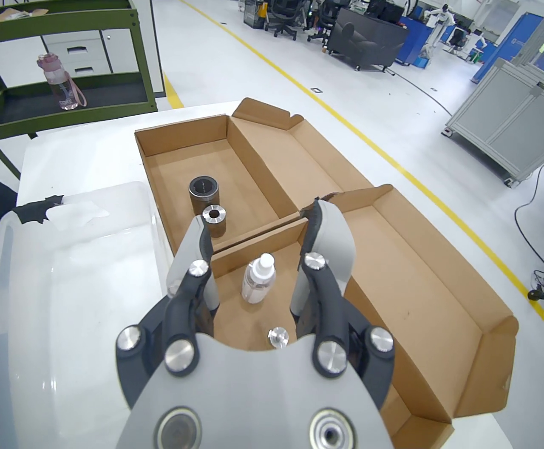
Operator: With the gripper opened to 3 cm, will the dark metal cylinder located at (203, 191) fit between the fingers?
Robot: no
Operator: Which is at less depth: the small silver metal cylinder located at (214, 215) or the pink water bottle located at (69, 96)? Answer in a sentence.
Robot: Of the two, the small silver metal cylinder located at (214, 215) and the pink water bottle located at (69, 96), the one nearest the camera is the small silver metal cylinder.
